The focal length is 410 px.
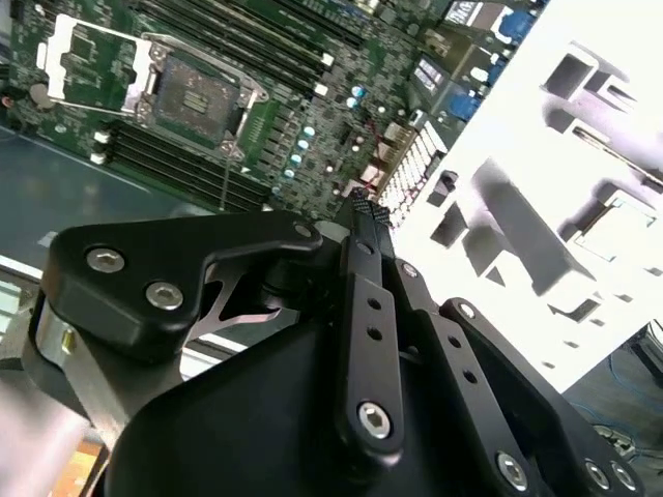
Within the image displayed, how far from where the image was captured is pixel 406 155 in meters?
0.309

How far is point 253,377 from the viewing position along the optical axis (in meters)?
0.068

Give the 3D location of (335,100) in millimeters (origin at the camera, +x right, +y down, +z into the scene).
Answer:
(4, -116, 326)

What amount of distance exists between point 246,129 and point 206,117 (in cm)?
3.3

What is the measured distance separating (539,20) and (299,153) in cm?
21.8

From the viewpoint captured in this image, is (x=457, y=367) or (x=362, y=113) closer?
(x=457, y=367)

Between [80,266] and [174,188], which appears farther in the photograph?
[174,188]

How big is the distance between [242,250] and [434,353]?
48 mm

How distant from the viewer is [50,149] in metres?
0.350

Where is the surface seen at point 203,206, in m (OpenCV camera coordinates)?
(-0.116, -0.037, 0.379)

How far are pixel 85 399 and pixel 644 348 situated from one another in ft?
4.650

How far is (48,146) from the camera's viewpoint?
35.2cm

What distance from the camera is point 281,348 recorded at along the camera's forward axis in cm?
7.8

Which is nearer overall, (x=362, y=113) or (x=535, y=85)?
(x=535, y=85)

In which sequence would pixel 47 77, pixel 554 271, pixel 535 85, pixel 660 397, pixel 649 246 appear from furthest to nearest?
pixel 660 397 → pixel 649 246 → pixel 47 77 → pixel 554 271 → pixel 535 85

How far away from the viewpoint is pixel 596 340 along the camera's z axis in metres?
0.477

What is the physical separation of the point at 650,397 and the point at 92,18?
89.54 inches

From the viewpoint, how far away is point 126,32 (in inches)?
12.08

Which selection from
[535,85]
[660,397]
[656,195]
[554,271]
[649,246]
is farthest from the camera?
[660,397]

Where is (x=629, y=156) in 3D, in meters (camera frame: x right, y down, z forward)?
(0.262, -0.078, 0.355)

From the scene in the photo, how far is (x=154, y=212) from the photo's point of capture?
0.349 meters

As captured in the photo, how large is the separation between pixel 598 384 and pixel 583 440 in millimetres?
2043

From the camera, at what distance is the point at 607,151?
0.348m
